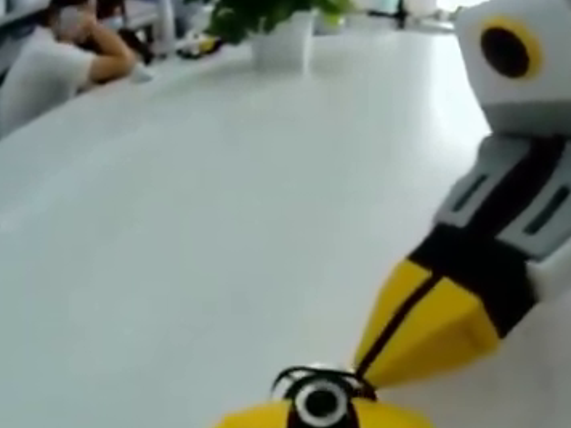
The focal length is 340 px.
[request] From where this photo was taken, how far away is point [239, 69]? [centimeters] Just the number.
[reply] 74.8
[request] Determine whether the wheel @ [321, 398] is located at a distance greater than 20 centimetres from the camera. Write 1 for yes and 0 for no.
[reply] 0
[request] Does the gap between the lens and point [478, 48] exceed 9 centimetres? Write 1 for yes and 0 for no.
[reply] 1
